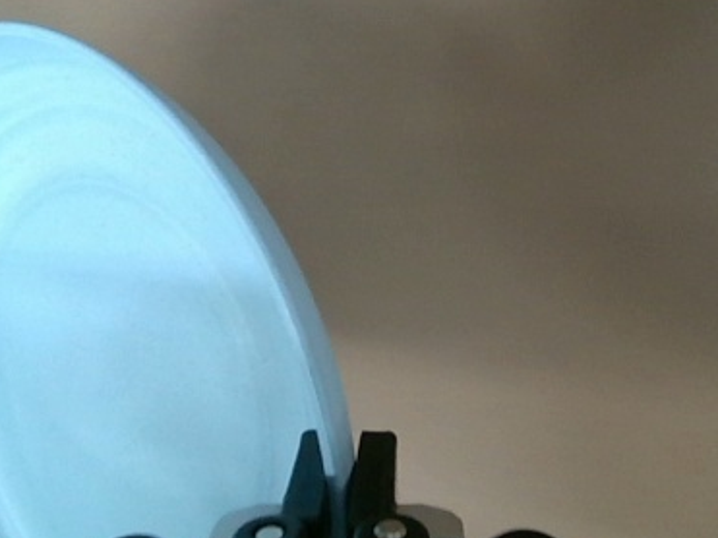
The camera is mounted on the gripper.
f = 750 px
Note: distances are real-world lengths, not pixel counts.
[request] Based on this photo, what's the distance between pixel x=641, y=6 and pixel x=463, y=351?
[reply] ~20.1 cm
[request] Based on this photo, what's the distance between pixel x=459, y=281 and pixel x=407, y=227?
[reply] ~3.8 cm
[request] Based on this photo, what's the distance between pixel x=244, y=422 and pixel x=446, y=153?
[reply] ~18.9 cm
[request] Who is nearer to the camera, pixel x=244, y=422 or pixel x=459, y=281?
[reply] Pixel x=244, y=422 is closest.
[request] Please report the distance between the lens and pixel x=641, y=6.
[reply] The camera is 27.5 cm from pixel x=641, y=6.
